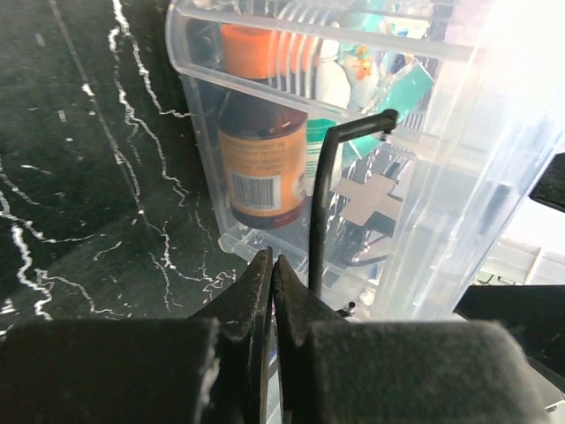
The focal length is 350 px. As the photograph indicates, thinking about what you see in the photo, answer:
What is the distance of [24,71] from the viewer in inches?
4.02

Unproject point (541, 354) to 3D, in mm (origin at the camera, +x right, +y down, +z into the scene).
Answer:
(130, 68, 167)

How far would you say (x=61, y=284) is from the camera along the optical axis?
140 mm

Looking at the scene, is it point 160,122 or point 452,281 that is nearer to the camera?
point 452,281

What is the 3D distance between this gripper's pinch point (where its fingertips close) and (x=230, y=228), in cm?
6.3

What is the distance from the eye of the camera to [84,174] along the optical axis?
130mm

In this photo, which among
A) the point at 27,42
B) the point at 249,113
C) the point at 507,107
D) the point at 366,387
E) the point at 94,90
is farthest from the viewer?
the point at 249,113

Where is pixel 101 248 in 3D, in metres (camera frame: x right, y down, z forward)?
(-0.076, 0.015, 0.150)

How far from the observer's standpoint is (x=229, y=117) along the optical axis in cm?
15.0

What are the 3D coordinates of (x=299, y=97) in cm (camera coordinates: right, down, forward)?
(0.8, -4.0, 12.0)

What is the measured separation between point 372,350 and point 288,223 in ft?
0.513

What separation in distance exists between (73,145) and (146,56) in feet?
0.144

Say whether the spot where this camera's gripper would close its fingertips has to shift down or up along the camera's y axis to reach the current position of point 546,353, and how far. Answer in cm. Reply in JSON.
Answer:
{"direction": "down", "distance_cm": 4.9}

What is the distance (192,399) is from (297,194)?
0.148 m

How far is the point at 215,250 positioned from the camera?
8.93 inches

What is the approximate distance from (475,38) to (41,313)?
6.71 inches

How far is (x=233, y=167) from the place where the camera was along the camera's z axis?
0.169m

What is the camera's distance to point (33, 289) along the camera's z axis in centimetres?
13.0

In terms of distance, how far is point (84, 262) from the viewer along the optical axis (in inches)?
5.71

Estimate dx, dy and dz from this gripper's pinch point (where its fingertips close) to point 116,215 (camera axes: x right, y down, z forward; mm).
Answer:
(-67, -19, 1)

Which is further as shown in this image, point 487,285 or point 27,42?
point 487,285

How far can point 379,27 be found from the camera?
0.095 m

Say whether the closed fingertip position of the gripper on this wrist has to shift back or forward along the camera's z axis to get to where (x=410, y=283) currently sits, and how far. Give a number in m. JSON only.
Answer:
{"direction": "back", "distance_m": 0.033}

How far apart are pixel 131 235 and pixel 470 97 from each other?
0.472ft

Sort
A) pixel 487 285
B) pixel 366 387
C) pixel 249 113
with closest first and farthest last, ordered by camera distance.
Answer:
pixel 366 387
pixel 249 113
pixel 487 285

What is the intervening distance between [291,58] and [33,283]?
12.5cm

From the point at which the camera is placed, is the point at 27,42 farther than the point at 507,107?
Yes
